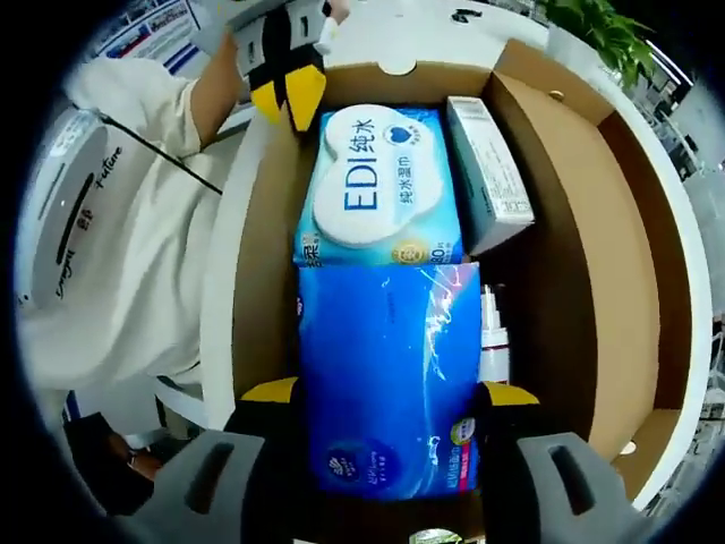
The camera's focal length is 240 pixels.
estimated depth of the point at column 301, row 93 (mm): 116
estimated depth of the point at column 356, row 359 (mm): 105
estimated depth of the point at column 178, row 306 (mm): 198
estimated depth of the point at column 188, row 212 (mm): 206
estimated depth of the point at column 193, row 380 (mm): 231
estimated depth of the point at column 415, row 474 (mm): 88
